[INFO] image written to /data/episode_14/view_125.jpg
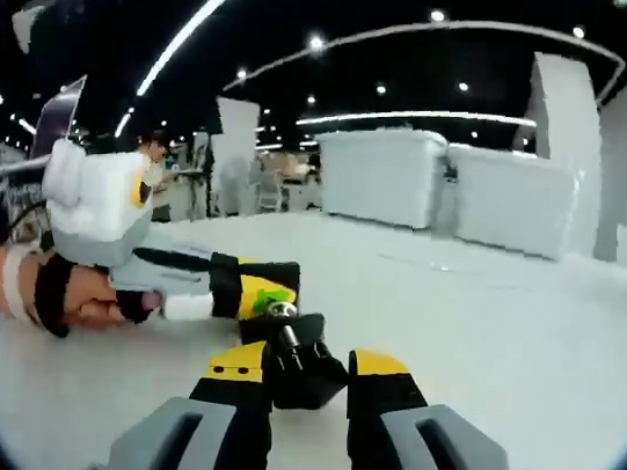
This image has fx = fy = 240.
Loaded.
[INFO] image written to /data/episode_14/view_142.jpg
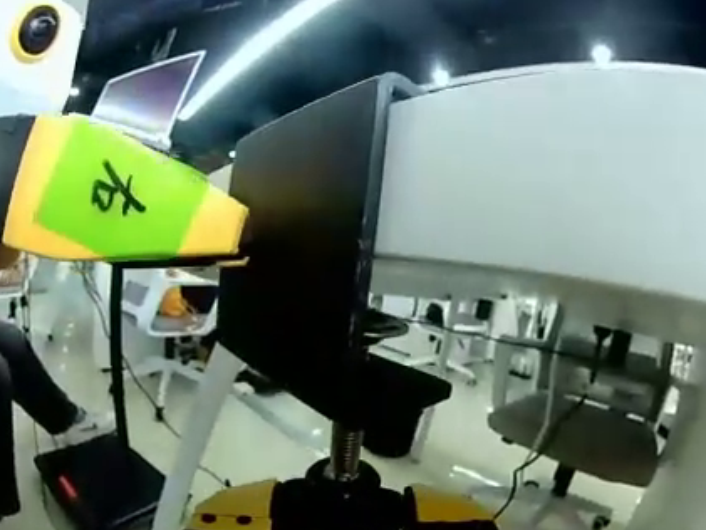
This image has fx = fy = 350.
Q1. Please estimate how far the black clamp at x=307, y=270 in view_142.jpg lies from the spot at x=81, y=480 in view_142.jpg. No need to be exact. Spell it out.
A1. Forty-two inches

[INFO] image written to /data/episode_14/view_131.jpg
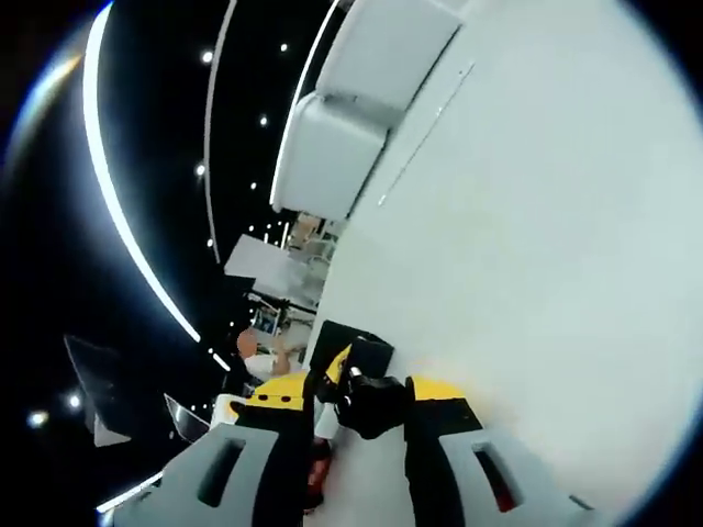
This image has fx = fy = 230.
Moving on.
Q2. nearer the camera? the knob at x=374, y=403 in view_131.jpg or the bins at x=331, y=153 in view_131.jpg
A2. The knob

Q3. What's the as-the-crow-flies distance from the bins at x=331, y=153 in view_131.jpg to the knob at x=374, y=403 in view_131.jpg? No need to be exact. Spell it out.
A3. Twenty-eight inches

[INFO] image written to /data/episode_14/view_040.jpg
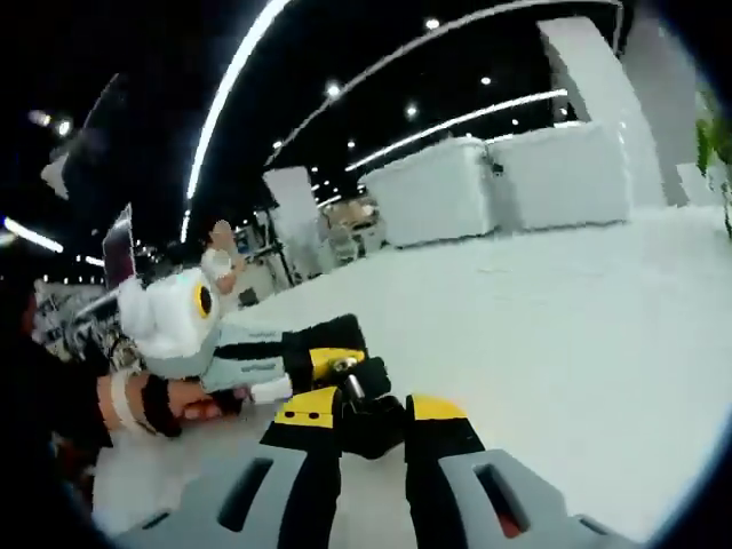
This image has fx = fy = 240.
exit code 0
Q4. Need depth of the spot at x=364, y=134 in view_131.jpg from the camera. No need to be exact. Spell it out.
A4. Twenty-four inches

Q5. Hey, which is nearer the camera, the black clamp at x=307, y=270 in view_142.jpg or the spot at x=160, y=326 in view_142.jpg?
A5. The black clamp at x=307, y=270 in view_142.jpg

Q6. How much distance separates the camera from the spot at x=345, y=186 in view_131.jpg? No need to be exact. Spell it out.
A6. Thirty inches

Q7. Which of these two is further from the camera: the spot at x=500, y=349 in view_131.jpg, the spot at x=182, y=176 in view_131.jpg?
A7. The spot at x=182, y=176 in view_131.jpg

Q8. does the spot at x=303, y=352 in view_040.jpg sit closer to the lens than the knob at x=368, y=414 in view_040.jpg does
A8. No

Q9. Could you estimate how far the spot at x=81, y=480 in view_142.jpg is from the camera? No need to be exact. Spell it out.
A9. Twenty-four inches

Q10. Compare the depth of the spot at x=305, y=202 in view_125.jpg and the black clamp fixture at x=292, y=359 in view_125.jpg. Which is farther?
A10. The spot at x=305, y=202 in view_125.jpg

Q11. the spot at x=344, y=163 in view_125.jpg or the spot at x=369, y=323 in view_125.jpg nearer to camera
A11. The spot at x=369, y=323 in view_125.jpg

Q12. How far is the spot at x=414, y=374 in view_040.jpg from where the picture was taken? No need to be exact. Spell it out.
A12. Seven inches

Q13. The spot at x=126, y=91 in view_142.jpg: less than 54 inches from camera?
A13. Yes

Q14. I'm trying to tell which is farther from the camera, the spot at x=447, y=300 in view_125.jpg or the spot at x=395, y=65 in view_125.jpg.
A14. The spot at x=395, y=65 in view_125.jpg

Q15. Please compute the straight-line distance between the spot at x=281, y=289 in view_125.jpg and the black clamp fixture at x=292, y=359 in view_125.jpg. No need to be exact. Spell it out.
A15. Three inches

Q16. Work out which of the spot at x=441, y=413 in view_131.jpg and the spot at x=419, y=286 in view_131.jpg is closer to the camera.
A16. The spot at x=441, y=413 in view_131.jpg

